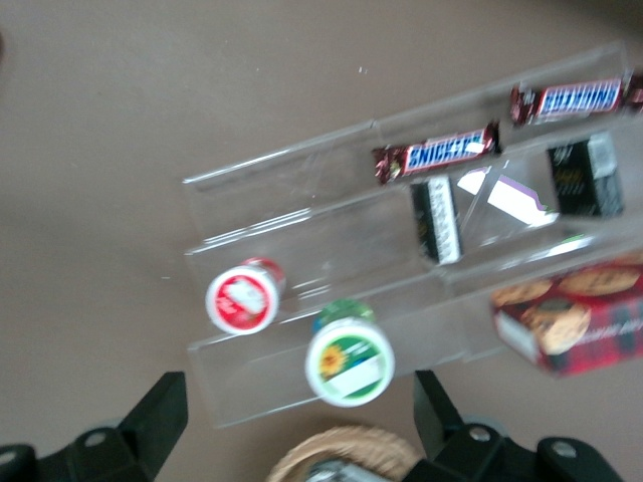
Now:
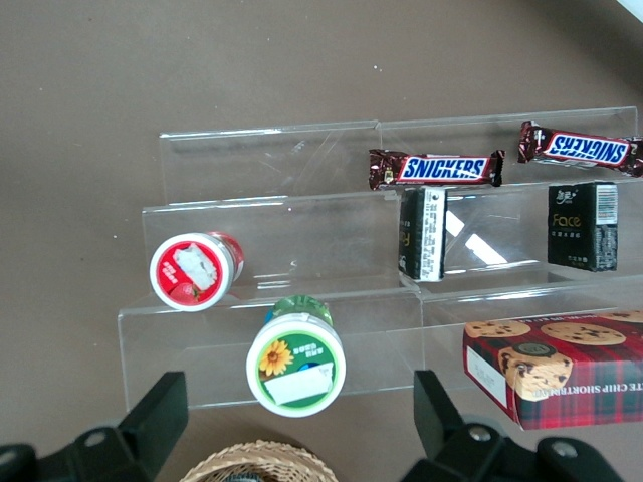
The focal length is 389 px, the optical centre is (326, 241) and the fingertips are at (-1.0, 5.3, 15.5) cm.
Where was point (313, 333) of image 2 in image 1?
[358, 333]
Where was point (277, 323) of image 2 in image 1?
[327, 331]
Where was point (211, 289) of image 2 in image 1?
[263, 312]
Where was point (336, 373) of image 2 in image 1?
[384, 361]
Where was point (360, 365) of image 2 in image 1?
[406, 347]
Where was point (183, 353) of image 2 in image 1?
[250, 368]
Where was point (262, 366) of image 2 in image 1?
[322, 369]
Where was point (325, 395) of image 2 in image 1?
[379, 382]
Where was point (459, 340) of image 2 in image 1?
[488, 310]
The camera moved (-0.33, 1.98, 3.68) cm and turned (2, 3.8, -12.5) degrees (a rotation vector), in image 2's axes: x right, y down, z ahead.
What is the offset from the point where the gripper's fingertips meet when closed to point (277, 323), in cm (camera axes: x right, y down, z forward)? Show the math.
In image 1: (327, 331)
Lens distortion: small
With the camera's turn undone = (327, 331) rotated by (-2, -3.8, 12.5) degrees = (280, 341)
Shift in y = 341 − 323 = 18 px
Pixels from centre = 341 − 241 = 100 px
Depth = (focal length × move down − pixels from centre × move ahead) / shift = (389 × 1.98 − 100 × 3.68) / 18 = (770.22 − 368) / 18 = 402.22 / 18 = 22.3 cm
Right of the camera = (x − centre x) × depth / focal length = (277 − 326) × 22.3 / 389 = -2.8 cm
Down from the camera = (y − centre y) × depth / focal length = (323 − 241) × 22.3 / 389 = 4.7 cm
From the fingertips = (right, down, depth) − fingertips = (-2.8, 4.7, 22.3) − (-1.0, 5.3, 15.5) = (-1.8, -0.6, 6.8) cm
Would the fingertips close on that exact spot? no
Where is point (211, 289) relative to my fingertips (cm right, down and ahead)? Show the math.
In image 1: (263, 312)
Lens distortion: small
With the camera's turn undone = (263, 312) rotated by (-2, -3.8, 12.5) degrees = (220, 309)
Shift in y = 309 − 289 = 20 px
Pixels from centre = 309 − 241 = 68 px
Depth = (focal length × move down − pixels from centre × move ahead) / shift = (389 × 1.98 − 68 × 3.68) / 20 = (770.22 − 250.24) / 20 = 519.98 / 20 = 26.0 cm
Right of the camera = (x − centre x) × depth / focal length = (211 − 326) × 26.0 / 389 = -7.7 cm
Down from the camera = (y − centre y) × depth / focal length = (289 − 241) × 26.0 / 389 = 3.2 cm
From the fingertips = (right, down, depth) − fingertips = (-7.7, 3.2, 26.0) − (-1.0, 5.3, 15.5) = (-6.7, -2.1, 10.5) cm
Would the fingertips close on that exact spot? no
